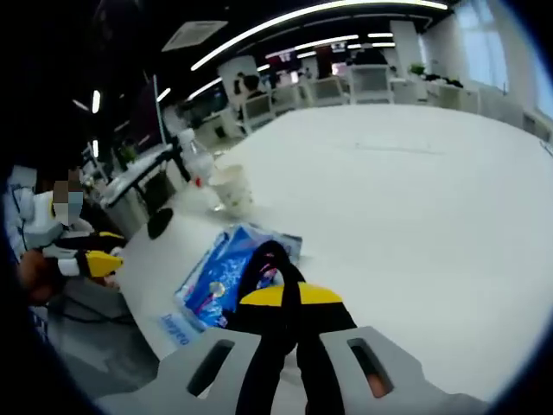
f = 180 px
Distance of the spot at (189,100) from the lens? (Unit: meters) Approx. 3.626 meters
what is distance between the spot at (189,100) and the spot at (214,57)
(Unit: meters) Approx. 1.263 meters
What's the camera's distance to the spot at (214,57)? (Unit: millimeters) Approx. 3051 millimeters
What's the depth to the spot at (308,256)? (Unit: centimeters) Approx. 22.9 centimeters
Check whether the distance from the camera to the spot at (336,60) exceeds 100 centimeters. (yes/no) Yes
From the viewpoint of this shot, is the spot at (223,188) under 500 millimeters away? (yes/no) Yes
